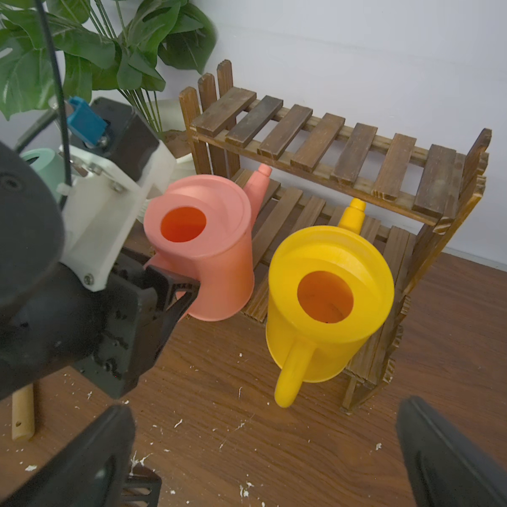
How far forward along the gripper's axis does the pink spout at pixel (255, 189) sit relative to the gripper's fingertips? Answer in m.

Approximately 0.247 m

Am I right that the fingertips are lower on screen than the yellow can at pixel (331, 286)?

Yes

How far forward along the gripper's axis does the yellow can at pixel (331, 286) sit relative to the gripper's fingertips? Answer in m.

Approximately 0.130 m

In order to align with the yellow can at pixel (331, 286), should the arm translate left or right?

Right

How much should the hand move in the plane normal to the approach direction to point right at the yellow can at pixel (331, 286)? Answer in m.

0.058 m to the right, then 0.034 m down

